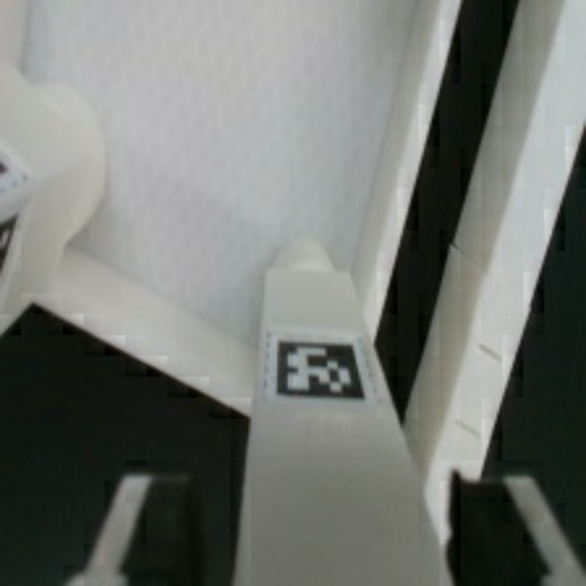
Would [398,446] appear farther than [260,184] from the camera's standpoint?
No

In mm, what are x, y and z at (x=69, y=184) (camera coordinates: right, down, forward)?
(-73, -19, 133)

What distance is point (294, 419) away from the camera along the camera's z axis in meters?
0.089

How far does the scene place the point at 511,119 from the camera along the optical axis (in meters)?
0.167

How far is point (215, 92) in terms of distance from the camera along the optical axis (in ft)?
0.557

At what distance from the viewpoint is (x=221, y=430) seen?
195 millimetres

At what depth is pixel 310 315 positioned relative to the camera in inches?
4.91

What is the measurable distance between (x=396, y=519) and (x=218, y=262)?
0.124m

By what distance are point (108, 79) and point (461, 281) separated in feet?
0.506

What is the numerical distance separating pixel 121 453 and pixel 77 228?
2.69 inches

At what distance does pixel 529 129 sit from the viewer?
6.14 inches

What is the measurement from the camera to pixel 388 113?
177mm

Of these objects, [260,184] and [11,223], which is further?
[260,184]

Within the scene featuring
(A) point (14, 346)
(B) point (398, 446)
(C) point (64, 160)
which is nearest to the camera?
(B) point (398, 446)

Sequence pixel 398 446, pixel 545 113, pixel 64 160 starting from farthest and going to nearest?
1. pixel 545 113
2. pixel 64 160
3. pixel 398 446

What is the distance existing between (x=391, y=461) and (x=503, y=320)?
10.9 centimetres

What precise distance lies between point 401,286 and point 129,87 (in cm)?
12.7

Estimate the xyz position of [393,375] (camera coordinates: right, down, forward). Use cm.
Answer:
(4.7, 2.4, 19.9)

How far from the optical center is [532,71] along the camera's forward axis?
0.161 m

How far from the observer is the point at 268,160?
0.577 feet

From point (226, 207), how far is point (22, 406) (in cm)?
10.5

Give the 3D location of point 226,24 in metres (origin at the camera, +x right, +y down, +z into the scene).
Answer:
(-0.028, -0.059, 0.166)

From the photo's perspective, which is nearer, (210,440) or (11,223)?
(11,223)
